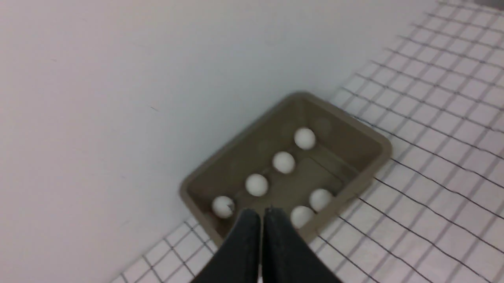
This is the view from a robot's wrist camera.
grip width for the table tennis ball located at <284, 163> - 1.6 inches
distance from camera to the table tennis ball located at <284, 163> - 24.7 inches
